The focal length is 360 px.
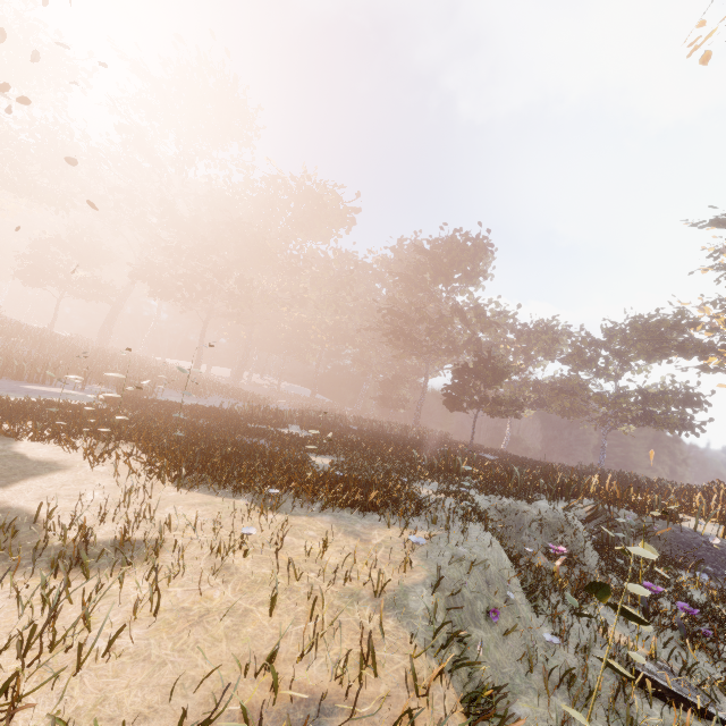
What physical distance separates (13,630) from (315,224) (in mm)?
58343

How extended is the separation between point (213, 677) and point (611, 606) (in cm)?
374

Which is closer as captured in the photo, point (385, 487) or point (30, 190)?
point (385, 487)

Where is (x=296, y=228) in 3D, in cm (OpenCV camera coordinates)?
(-1008, -2043, 5516)

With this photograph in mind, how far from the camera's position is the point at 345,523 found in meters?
6.32

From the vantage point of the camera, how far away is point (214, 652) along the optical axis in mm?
3051

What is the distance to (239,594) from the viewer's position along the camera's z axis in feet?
12.7

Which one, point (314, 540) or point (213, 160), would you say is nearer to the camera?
point (314, 540)

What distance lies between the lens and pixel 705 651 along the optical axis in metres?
6.42

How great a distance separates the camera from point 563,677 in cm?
472

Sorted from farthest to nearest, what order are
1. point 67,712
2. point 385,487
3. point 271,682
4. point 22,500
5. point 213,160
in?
point 213,160 > point 385,487 > point 22,500 > point 271,682 > point 67,712

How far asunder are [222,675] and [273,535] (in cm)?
229

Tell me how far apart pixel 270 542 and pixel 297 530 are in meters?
0.68

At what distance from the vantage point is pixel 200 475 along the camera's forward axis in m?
7.53

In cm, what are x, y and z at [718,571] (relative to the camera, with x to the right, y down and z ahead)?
(1116, 653, 1139)

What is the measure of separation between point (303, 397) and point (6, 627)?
6852cm

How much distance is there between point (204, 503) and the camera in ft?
20.5

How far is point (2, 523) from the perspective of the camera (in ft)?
14.5

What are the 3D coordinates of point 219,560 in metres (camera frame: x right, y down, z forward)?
(-1.78, 2.46, 4.51)

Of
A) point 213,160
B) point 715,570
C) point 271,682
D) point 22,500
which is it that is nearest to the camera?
point 271,682

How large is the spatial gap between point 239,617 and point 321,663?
920 millimetres

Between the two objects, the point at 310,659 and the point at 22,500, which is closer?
the point at 310,659

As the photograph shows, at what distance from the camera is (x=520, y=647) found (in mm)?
5289
